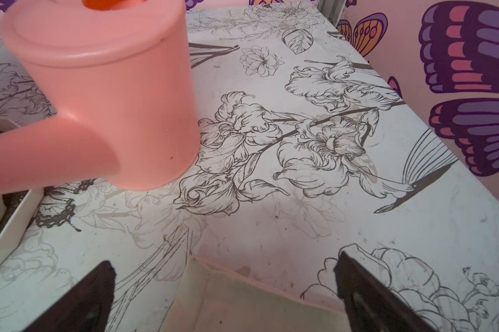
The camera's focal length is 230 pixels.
How far is the upright salmon-pink plastic watering can at (103, 92) displaced vertically from the end effector's aim, in the end effector frame in inches?
up: 2.2 inches
Where is the white saucer at (11, 222) left-right relative to the gripper fingers, and how far in inches?
left: 5.7 inches
to reach the upright salmon-pink plastic watering can at (103, 92) do the jaws go right?
no
